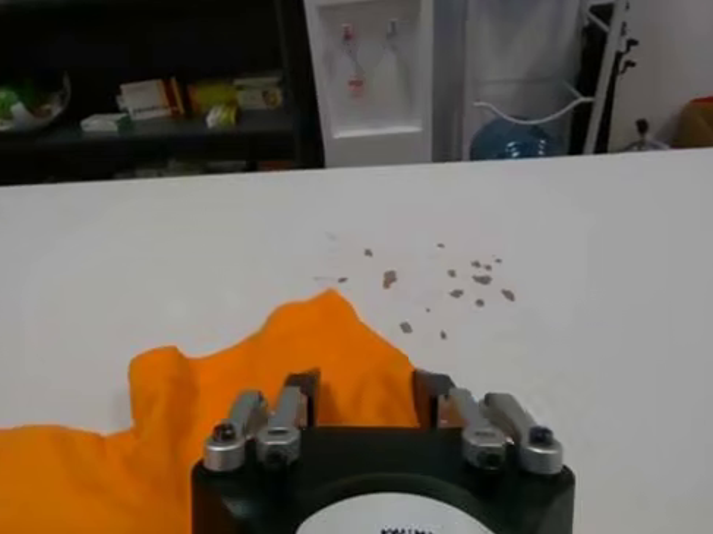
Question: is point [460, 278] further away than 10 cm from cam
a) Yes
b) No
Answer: a

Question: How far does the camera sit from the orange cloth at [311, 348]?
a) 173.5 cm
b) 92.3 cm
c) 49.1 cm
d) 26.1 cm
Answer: d

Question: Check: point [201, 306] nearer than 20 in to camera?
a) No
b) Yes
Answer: b

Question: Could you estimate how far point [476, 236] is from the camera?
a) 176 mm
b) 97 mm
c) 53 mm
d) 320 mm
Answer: d

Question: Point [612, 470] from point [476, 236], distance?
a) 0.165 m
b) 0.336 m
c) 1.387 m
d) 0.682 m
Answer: a

